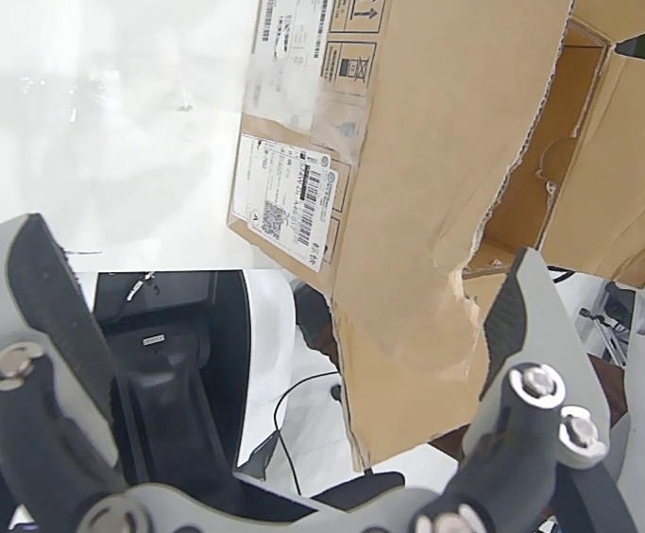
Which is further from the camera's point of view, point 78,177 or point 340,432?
point 340,432

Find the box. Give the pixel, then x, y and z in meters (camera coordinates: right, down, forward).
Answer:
[414, 107], at (0.048, -0.083, 0.235)

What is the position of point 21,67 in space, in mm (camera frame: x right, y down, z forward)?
(-204, -134, 275)

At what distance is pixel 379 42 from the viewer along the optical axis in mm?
256

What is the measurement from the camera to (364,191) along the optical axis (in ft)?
0.919

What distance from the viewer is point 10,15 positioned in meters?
0.259

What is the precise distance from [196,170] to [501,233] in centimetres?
31.2

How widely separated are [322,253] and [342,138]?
0.085 m

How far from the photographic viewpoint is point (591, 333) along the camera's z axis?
11.208 ft

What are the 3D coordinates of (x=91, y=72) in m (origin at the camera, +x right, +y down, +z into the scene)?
(-0.169, -0.142, 0.304)

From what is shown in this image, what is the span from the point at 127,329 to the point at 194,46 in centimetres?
63.4

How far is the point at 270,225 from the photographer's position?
387 mm

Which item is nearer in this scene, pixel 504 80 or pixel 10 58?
pixel 504 80

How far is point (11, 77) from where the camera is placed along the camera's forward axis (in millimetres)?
274

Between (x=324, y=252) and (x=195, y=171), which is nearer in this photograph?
(x=324, y=252)

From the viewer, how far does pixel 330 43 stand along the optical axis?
0.961ft

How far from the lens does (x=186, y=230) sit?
16.16 inches

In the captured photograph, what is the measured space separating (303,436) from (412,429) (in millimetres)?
1493
